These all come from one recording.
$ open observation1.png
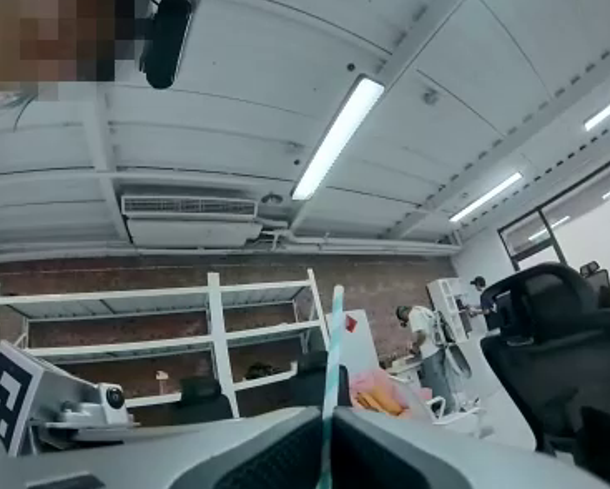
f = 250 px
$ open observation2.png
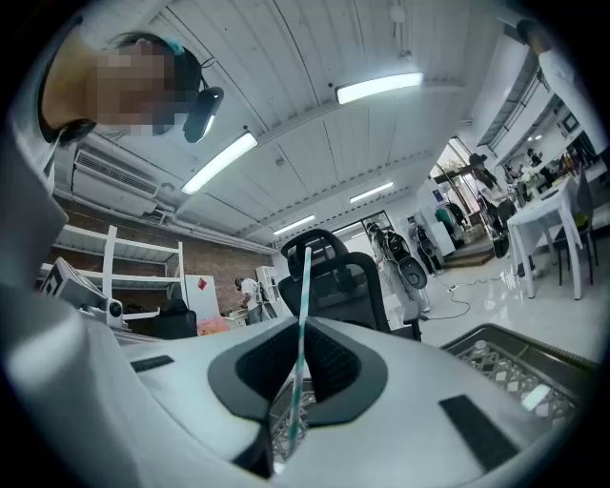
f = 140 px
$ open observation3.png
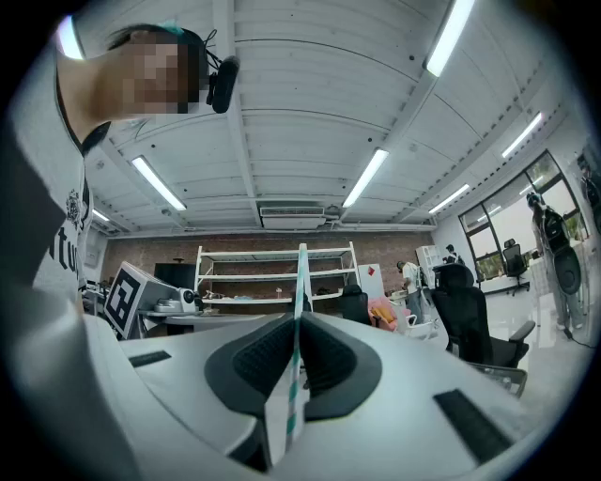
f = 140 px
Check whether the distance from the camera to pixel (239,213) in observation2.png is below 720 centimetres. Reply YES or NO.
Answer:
YES
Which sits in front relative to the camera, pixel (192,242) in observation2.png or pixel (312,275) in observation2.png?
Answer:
Pixel (312,275) in observation2.png
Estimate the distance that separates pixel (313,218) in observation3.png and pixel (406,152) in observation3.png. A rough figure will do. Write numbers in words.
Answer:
Two hundred seven centimetres
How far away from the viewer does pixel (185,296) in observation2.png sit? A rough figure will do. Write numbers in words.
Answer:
One hundred fifty-four centimetres
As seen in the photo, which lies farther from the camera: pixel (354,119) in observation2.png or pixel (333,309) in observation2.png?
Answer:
Pixel (354,119) in observation2.png
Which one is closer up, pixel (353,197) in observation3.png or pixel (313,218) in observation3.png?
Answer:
Pixel (353,197) in observation3.png
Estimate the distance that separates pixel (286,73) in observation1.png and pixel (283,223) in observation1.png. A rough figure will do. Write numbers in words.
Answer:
One hundred seventy-two centimetres
